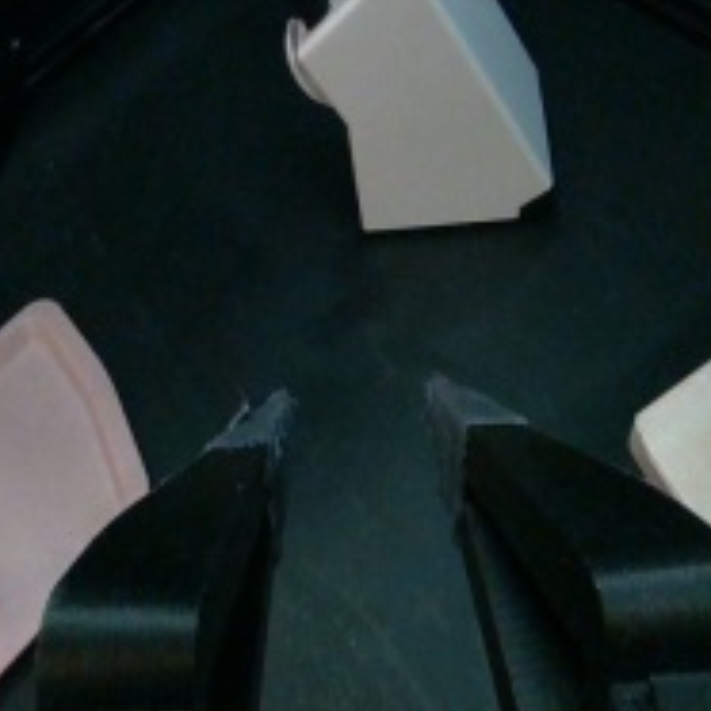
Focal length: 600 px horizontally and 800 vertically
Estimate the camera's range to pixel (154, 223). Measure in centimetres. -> Approx. 40.0 cm.
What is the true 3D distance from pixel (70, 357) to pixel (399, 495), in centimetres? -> Approx. 21.5 cm.
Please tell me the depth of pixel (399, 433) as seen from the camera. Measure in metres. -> Approx. 0.309 m.
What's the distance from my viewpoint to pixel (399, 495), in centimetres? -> Approx. 29.5 cm.
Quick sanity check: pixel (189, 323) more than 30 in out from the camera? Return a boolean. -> False
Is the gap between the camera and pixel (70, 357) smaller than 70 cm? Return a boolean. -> True
